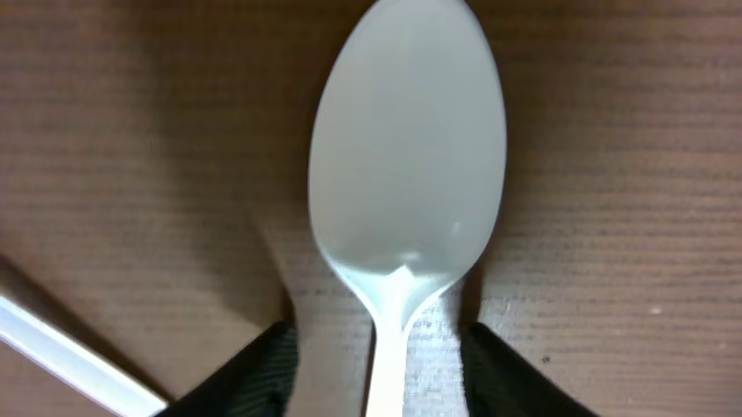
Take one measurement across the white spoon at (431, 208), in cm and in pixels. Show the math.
True span ≈ 3.8 cm
Edge pixels: (310, 208), (497, 208)
Span in pixels = 497 - 310 = 187 px
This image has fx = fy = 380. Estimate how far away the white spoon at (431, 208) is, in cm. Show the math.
Distance from the camera = focal length · true span / span in pixels = 380 · 3.8 / 187 = 7.7 cm
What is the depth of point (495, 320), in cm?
9.6
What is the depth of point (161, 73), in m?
0.067
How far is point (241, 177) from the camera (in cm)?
7.6
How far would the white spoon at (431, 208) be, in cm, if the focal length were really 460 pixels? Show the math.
Distance from the camera = focal length · true span / span in pixels = 460 · 3.8 / 187 = 9.3 cm
